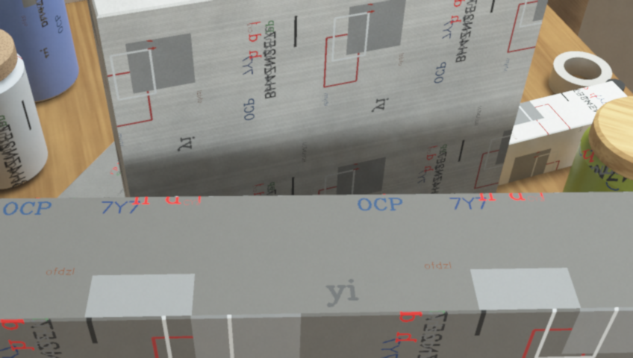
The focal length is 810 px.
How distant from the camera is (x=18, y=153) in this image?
57.2cm

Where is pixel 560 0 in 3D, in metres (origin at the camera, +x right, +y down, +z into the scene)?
(0.628, -0.459, 2.082)

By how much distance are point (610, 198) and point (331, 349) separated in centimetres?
12.4

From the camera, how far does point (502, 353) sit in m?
0.29

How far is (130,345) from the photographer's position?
277mm

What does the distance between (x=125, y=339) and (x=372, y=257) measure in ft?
0.29

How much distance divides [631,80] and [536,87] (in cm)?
48.1

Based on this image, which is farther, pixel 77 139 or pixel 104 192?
pixel 77 139

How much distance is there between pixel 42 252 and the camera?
0.935 ft

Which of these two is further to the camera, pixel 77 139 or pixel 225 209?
pixel 77 139

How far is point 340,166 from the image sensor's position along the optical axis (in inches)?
15.12

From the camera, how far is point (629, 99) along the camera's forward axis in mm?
464

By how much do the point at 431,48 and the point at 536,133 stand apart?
26.5 cm

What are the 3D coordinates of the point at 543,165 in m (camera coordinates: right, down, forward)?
(0.173, -0.010, 0.615)

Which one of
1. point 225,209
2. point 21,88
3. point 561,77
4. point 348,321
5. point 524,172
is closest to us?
point 348,321

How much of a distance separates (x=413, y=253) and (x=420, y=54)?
10.2 centimetres

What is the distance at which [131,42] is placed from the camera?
0.30m

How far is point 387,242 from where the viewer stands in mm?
293

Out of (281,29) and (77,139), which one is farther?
(77,139)

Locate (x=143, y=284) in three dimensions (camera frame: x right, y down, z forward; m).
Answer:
(-0.059, 0.036, 0.276)

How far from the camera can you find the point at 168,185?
1.166ft

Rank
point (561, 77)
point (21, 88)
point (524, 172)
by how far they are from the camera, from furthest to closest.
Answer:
point (561, 77), point (524, 172), point (21, 88)
